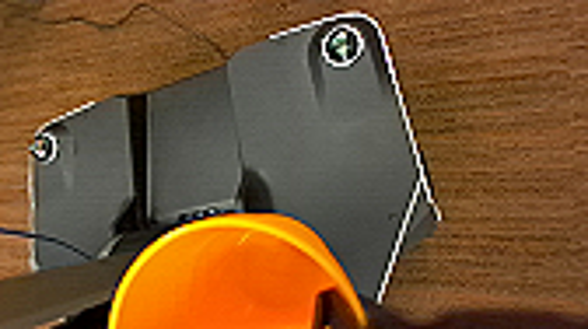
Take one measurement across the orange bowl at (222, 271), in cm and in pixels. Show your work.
Real size ~ 7.6 cm
Opposite edges: (127, 271), (341, 271)
Apparent size = 341 - 127 = 214 px
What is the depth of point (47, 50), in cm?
86.0
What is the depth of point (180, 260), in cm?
12.8
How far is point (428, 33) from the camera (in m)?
0.576
